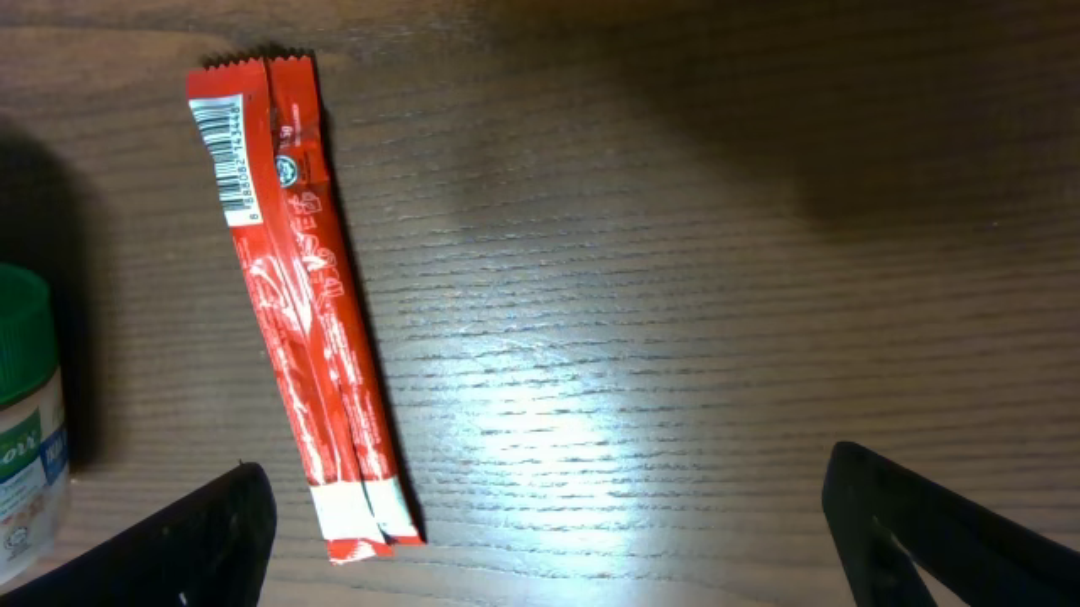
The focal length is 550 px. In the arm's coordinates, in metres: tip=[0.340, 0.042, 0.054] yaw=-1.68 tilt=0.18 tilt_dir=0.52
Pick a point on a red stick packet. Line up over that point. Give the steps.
Red stick packet: at (248, 112)
Spot straight below the gripper: (560, 359)
Error right in the image ≈ -0.079 m
Error up in the image ≈ 0.067 m
Image right, in the arm's axes = (cos(yaw), sin(yaw)) = (cos(-1.68), sin(-1.68)) = (-0.109, -0.994)
Image up, in the arm's axes = (-sin(yaw), cos(yaw)) = (0.994, -0.109)
Move = error right × image right + error up × image up = -0.079 × (-0.109, -0.994) + 0.067 × (0.994, -0.109) = (0.075, 0.071) m
Goal = tip + move = (0.340, 0.042) + (0.075, 0.071) = (0.415, 0.113) m
Distance to move = √(0.075² + 0.071²) = 0.103 m
Lined up already (within 0.02 m)? 0.103 ≥ 0.02, so no
